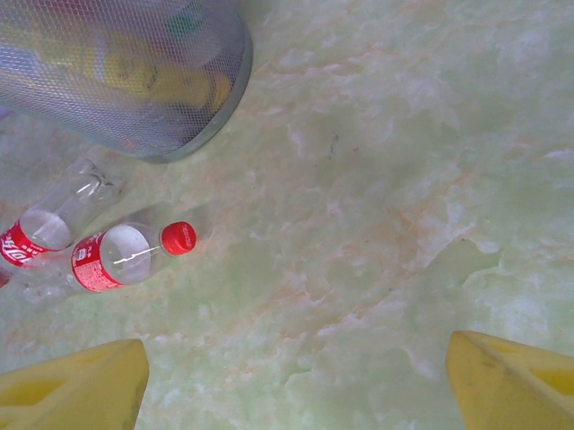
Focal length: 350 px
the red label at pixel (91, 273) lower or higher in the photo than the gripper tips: Higher.
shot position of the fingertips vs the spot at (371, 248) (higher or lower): Lower.
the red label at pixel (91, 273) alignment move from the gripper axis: 195 mm left, 121 mm down.
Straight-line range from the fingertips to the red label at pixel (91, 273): 313 mm.
